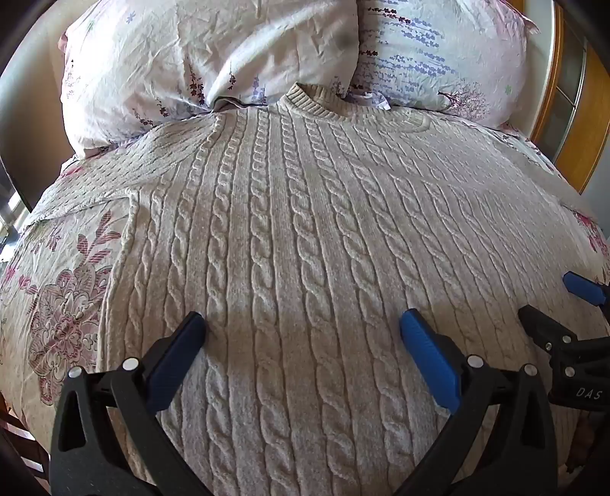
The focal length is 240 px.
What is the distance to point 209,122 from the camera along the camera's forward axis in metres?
0.268

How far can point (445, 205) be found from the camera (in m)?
0.165

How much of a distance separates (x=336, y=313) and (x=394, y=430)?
0.219 feet

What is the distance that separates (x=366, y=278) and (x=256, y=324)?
0.063 metres

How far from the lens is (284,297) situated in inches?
4.64

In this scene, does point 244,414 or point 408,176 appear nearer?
point 244,414

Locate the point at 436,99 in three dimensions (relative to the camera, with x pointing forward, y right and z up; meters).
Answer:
(0.303, 0.239, 0.268)

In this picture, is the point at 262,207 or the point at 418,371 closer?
the point at 418,371

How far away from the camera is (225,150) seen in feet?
0.690

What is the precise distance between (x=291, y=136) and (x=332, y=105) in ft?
0.416

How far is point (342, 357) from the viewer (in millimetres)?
101

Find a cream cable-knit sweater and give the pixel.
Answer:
(305,229)

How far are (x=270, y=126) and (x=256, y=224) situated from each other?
16.0cm

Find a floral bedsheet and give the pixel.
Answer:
(56, 305)

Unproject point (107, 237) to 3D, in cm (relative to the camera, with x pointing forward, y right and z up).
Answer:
(13.9, -15.6, 0.9)

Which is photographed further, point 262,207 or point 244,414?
point 262,207

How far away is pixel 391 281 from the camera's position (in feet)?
0.402

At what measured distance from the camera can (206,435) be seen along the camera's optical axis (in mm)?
72

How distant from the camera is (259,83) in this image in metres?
0.282
